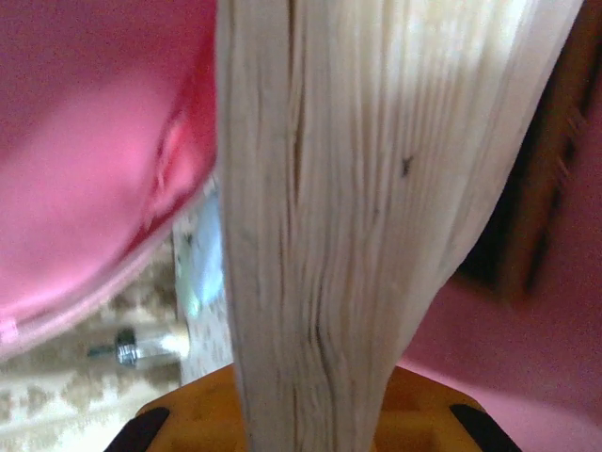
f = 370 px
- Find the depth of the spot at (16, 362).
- 61.5 cm
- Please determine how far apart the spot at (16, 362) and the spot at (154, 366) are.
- 22.5 cm
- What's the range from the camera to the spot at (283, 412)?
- 6.0 cm
